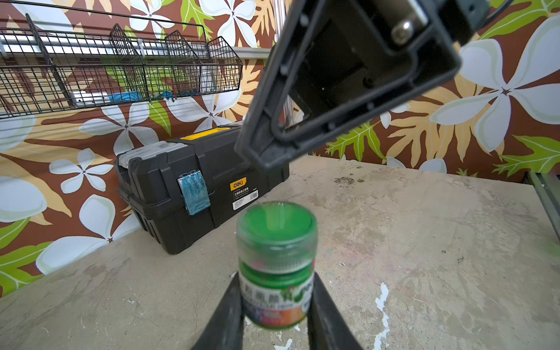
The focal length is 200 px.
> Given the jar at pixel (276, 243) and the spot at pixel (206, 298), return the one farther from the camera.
The spot at pixel (206, 298), it's more distant.
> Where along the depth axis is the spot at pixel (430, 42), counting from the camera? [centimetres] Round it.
Around 7 centimetres.
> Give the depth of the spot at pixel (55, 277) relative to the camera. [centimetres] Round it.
It's about 38 centimetres away.
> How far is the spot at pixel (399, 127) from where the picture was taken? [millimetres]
Close to 651 millimetres.
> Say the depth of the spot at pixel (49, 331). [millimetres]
The depth is 281 millimetres.
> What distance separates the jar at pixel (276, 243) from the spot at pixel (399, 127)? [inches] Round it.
About 29 inches.
